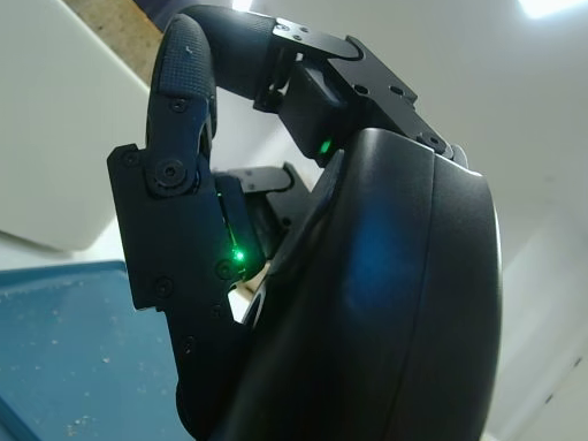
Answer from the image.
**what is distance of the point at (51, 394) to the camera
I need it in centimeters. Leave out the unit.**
16.0

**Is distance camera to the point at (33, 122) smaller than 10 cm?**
nope

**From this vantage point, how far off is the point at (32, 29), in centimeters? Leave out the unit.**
17.6

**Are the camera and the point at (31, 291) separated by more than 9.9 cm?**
yep

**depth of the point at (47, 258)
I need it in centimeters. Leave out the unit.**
25.8

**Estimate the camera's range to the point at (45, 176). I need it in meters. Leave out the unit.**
0.228

